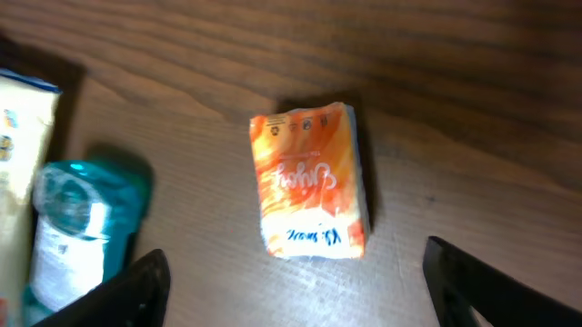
In standard image pixel coordinates, would the check x(the snack packet at (314,212)) < x(the teal mouthwash bottle at (89,195)) pass?
A: no
B: yes
A
If a bug swapped left and right in a detector, which object would it wrongly call the right one, the snack packet at (314,212) or the teal mouthwash bottle at (89,195)?
A: the teal mouthwash bottle
B: the snack packet
A
